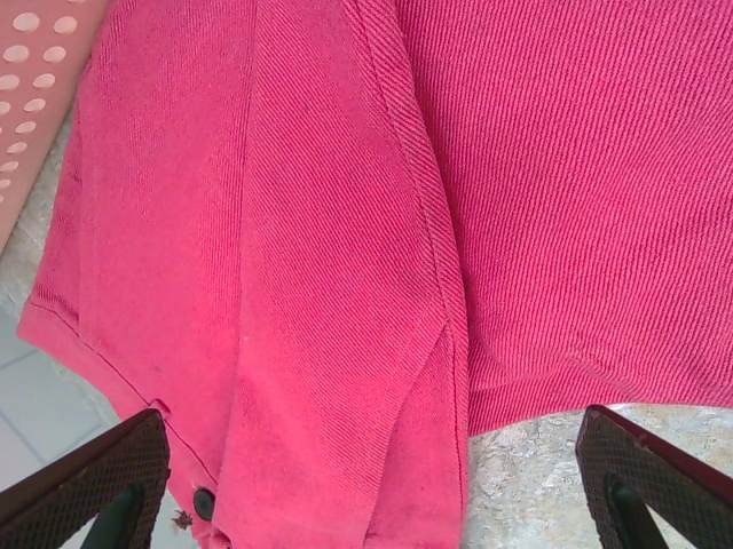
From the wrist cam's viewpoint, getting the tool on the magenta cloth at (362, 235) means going up.
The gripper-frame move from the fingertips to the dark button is 4.3 in to the left, 7.5 in down and 5.0 in forward.
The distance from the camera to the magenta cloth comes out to 6.3 in.
